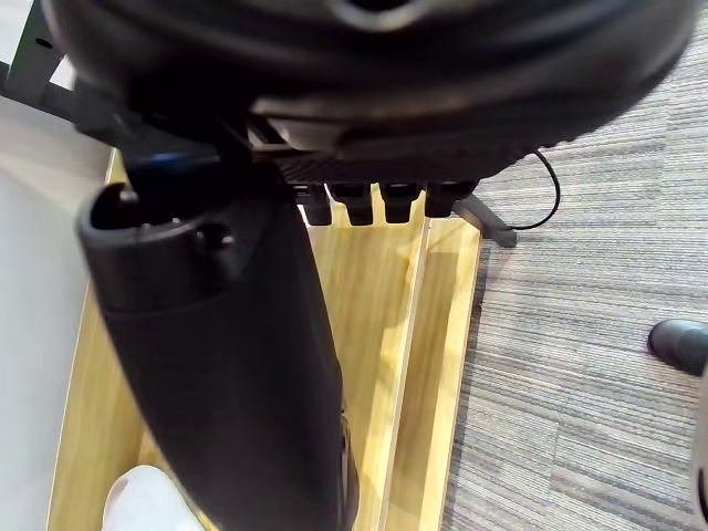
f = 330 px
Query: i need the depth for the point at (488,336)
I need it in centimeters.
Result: 56.9 centimeters
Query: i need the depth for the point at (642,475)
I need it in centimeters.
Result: 42.7 centimeters
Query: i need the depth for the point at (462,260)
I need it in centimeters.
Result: 51.2 centimeters
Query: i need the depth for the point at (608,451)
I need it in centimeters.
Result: 45.2 centimeters
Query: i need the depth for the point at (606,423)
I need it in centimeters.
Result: 45.9 centimeters
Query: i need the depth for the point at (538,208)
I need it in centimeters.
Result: 55.4 centimeters
